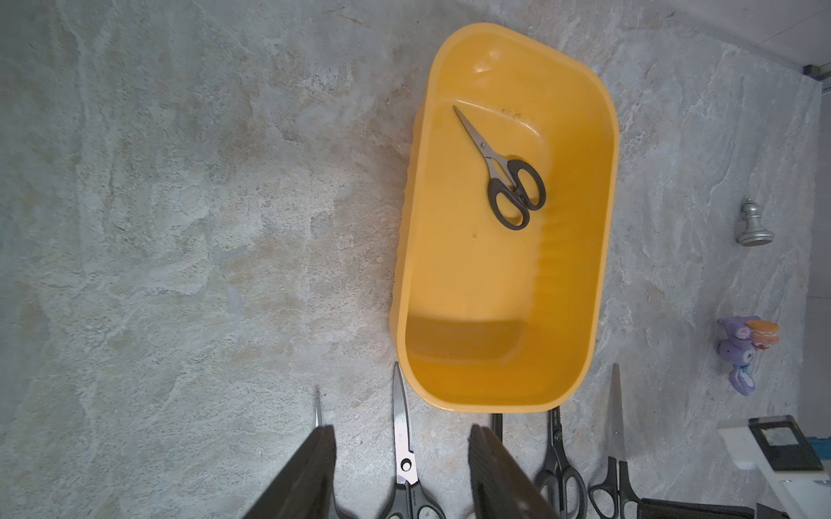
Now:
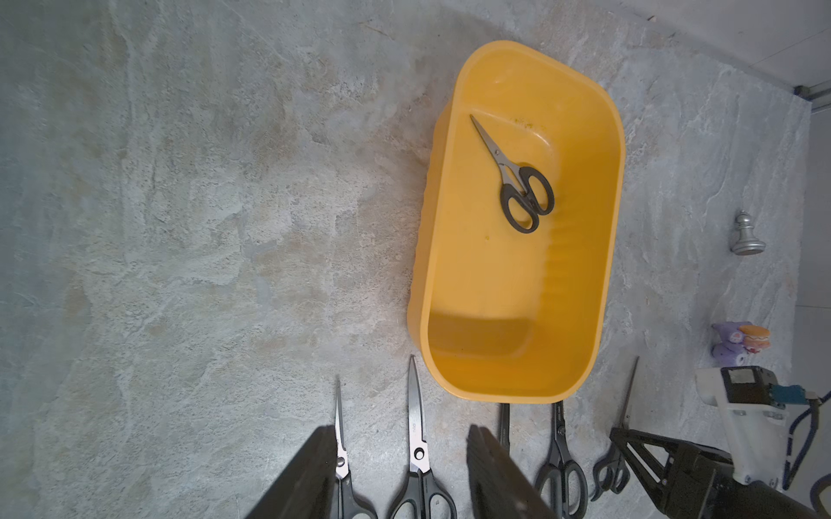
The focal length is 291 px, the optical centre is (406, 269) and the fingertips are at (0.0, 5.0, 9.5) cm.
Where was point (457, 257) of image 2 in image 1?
[442, 257]
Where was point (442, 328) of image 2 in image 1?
[426, 333]
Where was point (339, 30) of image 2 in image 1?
[309, 19]
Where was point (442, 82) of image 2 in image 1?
[423, 72]
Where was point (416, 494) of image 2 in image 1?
[404, 507]
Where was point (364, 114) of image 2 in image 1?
[339, 109]
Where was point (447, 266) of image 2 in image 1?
[432, 267]
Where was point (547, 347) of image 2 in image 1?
[540, 350]
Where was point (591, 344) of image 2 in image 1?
[586, 347]
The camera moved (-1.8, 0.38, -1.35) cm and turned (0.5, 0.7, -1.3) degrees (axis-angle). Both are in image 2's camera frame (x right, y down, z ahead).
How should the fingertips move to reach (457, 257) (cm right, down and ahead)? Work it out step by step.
In image 1: (442, 257)
Lens distortion: small
Corrected for the turn = (442, 257) rotated by (-0.5, -0.7, 1.3) degrees = (439, 260)
Disparity in x = 439 − 457 = -18 px
Pixels from centre = 439 − 406 = 33 px
Depth = (focal length × move right − pixels from centre × move ahead) ÷ disparity = (291 × (-1.8) − 33 × (-1.35)) ÷ (-18) = (-523.8 − (-44.55)) ÷ (-18) = -479.25 ÷ (-18) = 26.6 cm
Right of the camera = (x − centre x) × depth ÷ focal length = (457 − 406) × 26.6 ÷ 291 = 4.7 cm
Down from the camera = (y − centre y) × depth ÷ focal length = (257 − 269) × 26.6 ÷ 291 = -1.1 cm
From the fingertips = (right, down, depth) − fingertips = (4.7, -1.1, 26.6) − (0.0, 5.0, 9.5) = (4.7, -6.1, 17.1) cm
Between the fingers? no
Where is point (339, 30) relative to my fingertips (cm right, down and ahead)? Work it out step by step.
In image 1: (309, 19)
Lens distortion: small
Corrected for the turn = (309, 19) rotated by (-0.5, -0.7, 1.3) degrees = (311, 20)
Disparity in x = 311 − 339 = -28 px
Pixels from centre = 311 − 406 = -95 px
Depth = (focal length × move right − pixels from centre × move ahead) ÷ disparity = (291 × (-1.8) − (-95) × (-1.35)) ÷ (-28) = (-523.8 − 128.25) ÷ (-28) = -652.05 ÷ (-28) = 23.3 cm
Right of the camera ≈ -5.3 cm
Down from the camera ≈ -18.0 cm
From the fingertips = (right, down, depth) − fingertips = (-5.3, -18.0, 23.3) − (0.0, 5.0, 9.5) = (-5.3, -23.0, 13.8) cm
Between the fingers? no
